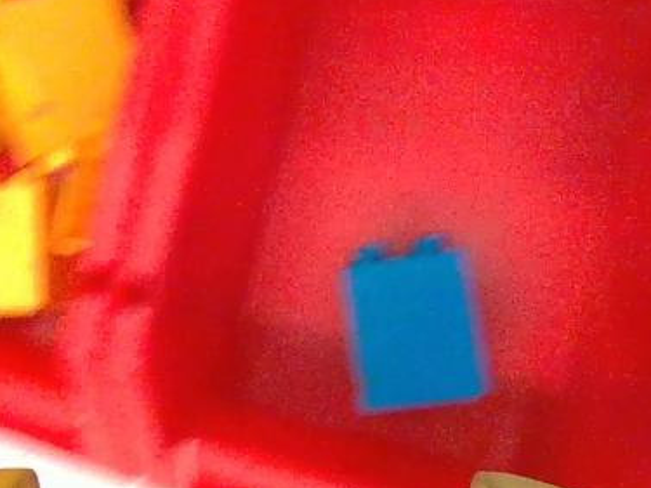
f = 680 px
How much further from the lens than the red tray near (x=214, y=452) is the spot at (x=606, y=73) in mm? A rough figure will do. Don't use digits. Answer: thirty-nine millimetres
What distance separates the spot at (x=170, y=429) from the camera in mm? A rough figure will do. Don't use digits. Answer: one hundred sixty-five millimetres
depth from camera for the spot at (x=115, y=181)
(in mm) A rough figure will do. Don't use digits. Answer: one hundred forty-six millimetres
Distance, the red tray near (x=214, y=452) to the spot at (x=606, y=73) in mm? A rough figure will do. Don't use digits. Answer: one hundred fifty-five millimetres
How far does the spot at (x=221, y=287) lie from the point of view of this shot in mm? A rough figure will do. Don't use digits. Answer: one hundred eighty-seven millimetres
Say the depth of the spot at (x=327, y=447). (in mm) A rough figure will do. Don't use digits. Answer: one hundred eighty-nine millimetres
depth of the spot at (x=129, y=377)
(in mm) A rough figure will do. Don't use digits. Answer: one hundred forty-four millimetres
